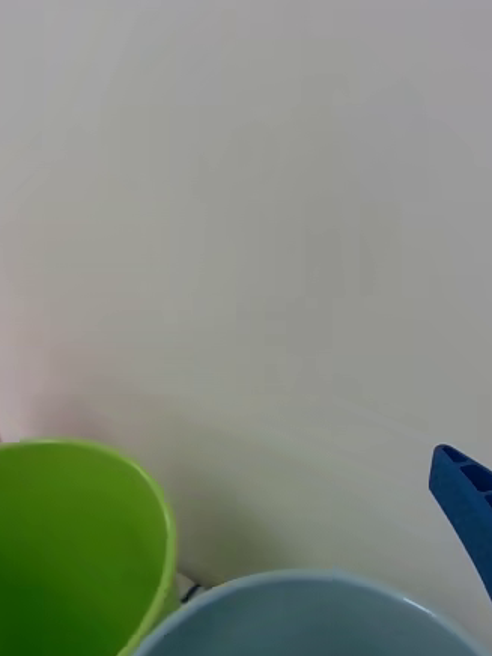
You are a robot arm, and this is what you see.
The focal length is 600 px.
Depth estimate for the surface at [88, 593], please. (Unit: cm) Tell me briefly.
The surface at [88, 593] sits about 40.1 centimetres away.
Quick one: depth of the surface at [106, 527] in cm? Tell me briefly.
It's 37.2 centimetres away.
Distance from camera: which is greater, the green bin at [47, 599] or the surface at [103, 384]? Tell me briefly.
I think the surface at [103, 384].
